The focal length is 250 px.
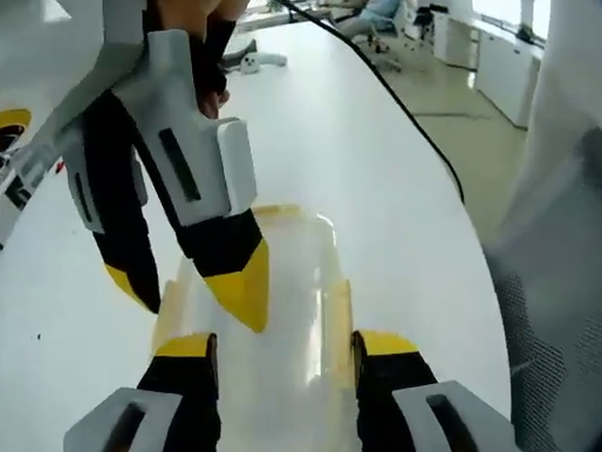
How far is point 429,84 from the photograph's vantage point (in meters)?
2.127

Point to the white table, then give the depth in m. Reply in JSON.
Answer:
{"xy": [374, 171], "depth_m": 0.290}

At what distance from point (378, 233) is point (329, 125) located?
0.208 metres

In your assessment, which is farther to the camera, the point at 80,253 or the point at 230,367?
the point at 80,253

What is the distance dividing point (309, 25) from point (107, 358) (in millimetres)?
1639

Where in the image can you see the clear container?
(261, 347)

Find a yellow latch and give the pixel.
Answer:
(339, 317)

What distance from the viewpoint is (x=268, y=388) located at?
0.165 metres

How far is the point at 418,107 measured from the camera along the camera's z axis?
1.845 meters

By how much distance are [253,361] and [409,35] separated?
4.921 metres

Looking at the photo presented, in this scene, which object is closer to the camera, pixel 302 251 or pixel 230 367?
pixel 230 367

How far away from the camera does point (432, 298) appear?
0.190m

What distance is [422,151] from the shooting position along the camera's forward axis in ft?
0.992

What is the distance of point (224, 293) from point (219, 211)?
3.8 cm

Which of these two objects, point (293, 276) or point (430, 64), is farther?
point (430, 64)

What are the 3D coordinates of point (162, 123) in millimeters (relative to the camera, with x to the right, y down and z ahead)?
(-44, -33, 66)

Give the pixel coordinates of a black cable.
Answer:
(397, 102)

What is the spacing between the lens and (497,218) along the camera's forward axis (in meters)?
1.120

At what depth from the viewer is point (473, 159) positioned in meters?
1.407

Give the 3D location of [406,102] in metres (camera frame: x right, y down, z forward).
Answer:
(0.978, -1.105, 1.912)

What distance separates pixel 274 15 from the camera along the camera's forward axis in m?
2.536
